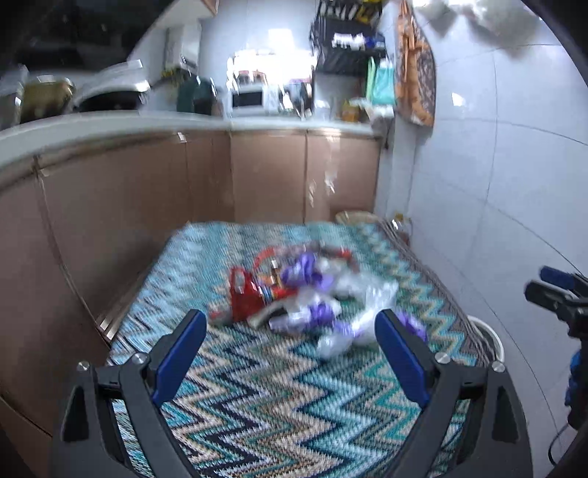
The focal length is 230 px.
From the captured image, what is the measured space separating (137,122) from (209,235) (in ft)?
1.137

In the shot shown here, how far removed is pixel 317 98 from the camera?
1.533 meters

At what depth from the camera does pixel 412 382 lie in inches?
2.64

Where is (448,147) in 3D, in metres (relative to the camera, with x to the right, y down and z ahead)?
(0.693, -0.440, 0.745)

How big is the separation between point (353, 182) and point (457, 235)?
0.738 m

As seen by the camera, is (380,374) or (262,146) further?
(262,146)

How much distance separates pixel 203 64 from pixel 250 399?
216.2 centimetres

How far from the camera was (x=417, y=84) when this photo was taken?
2.512 ft

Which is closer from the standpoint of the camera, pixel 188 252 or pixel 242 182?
pixel 188 252

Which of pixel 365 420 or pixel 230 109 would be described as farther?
pixel 230 109

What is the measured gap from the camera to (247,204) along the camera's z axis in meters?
1.396

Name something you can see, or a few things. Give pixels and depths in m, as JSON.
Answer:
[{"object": "red wrapper", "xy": [243, 295], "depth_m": 0.295}, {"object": "zigzag cloth", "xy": [257, 397], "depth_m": 0.211}]

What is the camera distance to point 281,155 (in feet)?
4.096

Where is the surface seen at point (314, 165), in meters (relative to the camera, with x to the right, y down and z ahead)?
(0.136, -0.489, 1.274)

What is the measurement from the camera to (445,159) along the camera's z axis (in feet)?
2.559

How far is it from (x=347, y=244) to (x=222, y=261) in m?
0.292

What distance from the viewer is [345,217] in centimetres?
126.8

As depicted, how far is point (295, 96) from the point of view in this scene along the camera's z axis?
1299mm
